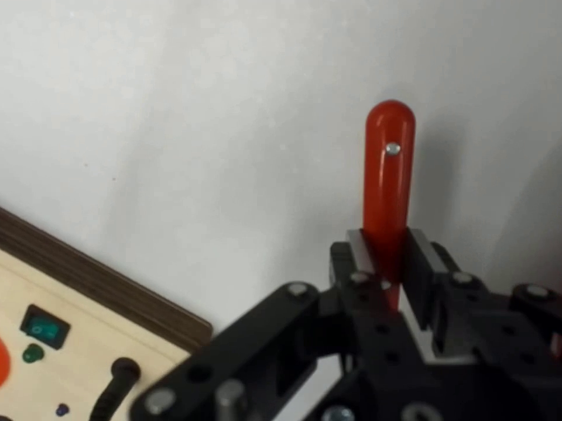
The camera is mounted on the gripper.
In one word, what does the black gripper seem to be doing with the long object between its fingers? Holding
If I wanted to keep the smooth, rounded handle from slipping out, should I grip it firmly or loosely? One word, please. Firmly
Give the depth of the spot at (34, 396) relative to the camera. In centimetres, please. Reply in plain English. The camera sees the spot at (34, 396) at a depth of 22.0 centimetres.
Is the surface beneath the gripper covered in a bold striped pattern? No, the surface is a plain pale grey.
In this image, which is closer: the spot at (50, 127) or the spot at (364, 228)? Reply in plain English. Comparing the spot at (50, 127) and the spot at (364, 228), the smaller distance from the camera belongs to the spot at (364, 228).
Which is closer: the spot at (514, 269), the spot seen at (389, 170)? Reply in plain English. Looking at the spot at (514, 269) and the spot seen at (389, 170), what sits nearer the lens is the spot seen at (389, 170).
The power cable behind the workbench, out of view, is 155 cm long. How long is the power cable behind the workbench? The power cable is 155 cm long.
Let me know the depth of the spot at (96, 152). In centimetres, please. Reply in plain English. In camera coordinates, the spot at (96, 152) has a depth of 21.1 centimetres.
